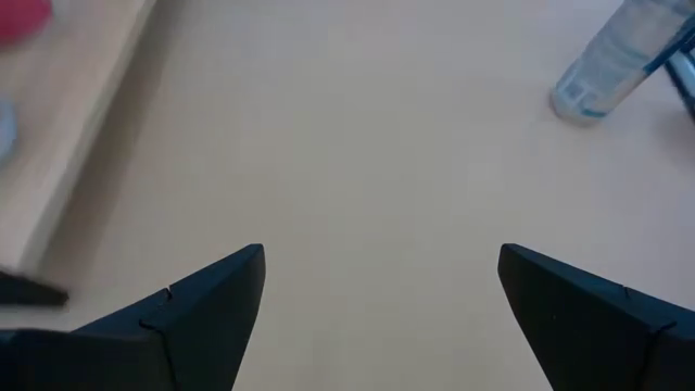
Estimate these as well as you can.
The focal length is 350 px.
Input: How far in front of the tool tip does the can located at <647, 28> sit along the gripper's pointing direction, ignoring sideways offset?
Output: Around 17.7 cm to go.
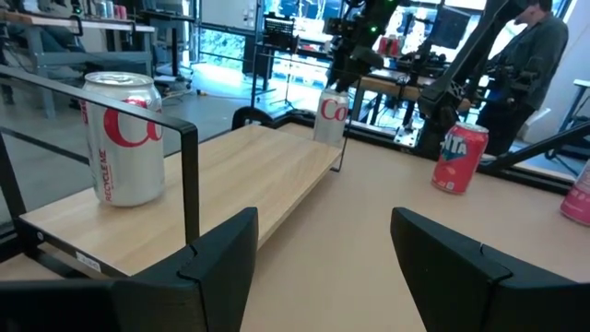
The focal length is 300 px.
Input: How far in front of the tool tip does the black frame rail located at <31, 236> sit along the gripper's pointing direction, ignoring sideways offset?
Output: Around 13.9 cm to go.
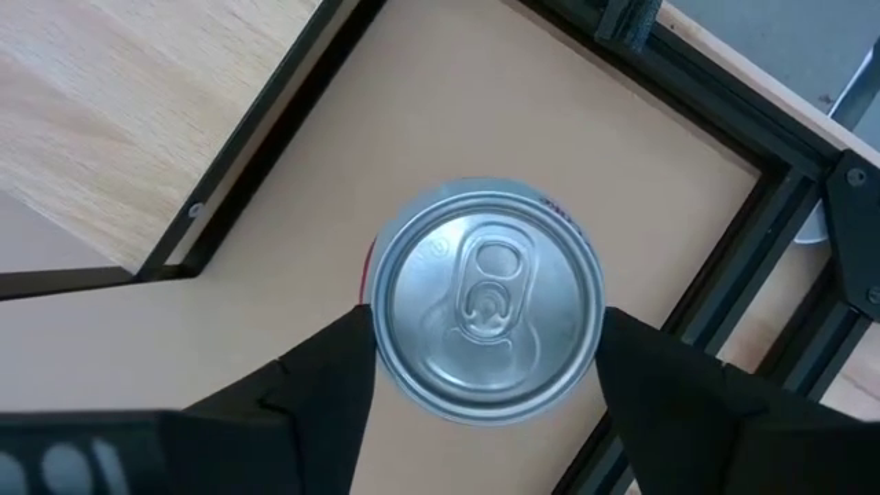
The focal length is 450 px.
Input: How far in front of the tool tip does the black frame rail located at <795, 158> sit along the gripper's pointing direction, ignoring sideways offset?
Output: Around 13.0 cm to go.
